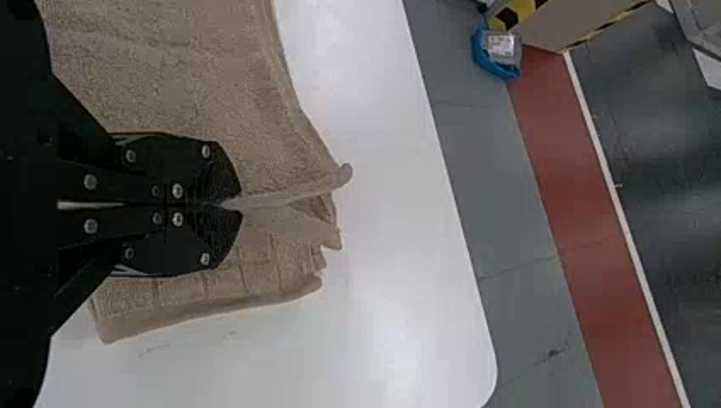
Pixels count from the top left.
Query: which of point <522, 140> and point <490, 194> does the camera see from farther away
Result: Point <522, 140>.
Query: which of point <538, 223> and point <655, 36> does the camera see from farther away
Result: Point <655, 36>.
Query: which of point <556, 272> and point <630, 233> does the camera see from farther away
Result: Point <630, 233>.
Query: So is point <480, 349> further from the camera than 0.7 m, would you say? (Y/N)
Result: N.
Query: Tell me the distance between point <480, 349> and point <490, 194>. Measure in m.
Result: 1.45 m.
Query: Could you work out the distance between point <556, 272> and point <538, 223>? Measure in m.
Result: 0.27 m.
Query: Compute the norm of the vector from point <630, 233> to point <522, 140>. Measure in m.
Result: 1.15 m.
